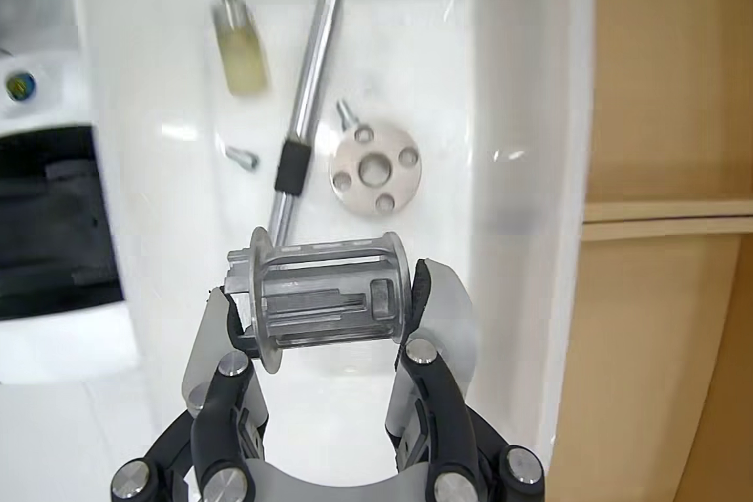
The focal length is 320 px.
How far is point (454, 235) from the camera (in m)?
0.222
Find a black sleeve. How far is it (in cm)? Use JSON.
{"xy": [294, 167], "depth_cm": 20.0}
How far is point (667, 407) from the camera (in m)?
0.247
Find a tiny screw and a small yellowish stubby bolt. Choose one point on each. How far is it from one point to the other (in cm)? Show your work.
Tiny screw: pixel (242, 156), depth: about 20.9 cm
Small yellowish stubby bolt: pixel (240, 53), depth: about 18.2 cm
Offset in the image plane: about 5.4 cm
Depth offset = 20.9 - 18.2 = 2.7 cm
Distance = sqrt(offset in the image plane^2 + depth offset^2) = sqrt(5.4^2 + 2.7^2) = 6.0 cm
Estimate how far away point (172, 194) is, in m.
0.218
